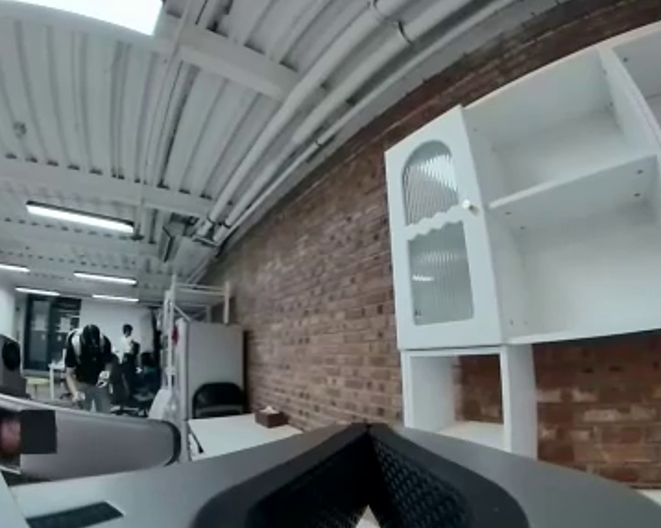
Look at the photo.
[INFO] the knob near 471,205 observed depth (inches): 23.7
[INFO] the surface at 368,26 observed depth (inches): 38.5
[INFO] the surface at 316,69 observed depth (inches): 48.2
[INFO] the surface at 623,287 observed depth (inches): 17.7
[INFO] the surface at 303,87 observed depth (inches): 52.0
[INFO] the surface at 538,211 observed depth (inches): 22.1
